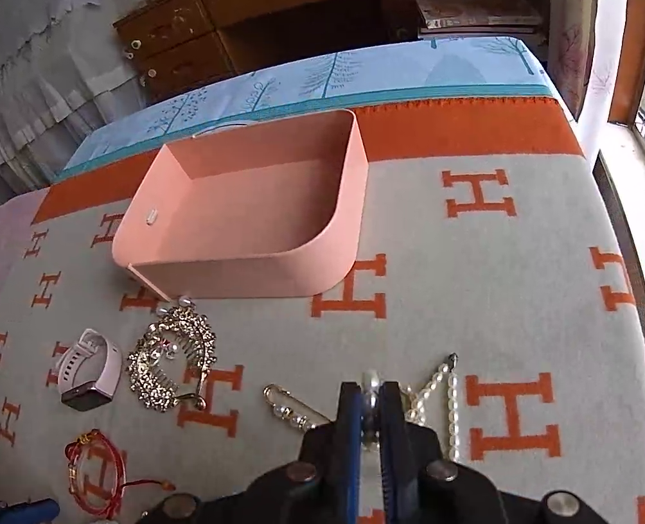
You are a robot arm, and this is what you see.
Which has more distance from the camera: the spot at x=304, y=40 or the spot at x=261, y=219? spot at x=304, y=40
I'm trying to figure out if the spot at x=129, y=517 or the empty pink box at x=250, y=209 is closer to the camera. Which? spot at x=129, y=517
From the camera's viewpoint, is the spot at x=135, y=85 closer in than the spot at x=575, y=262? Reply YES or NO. NO
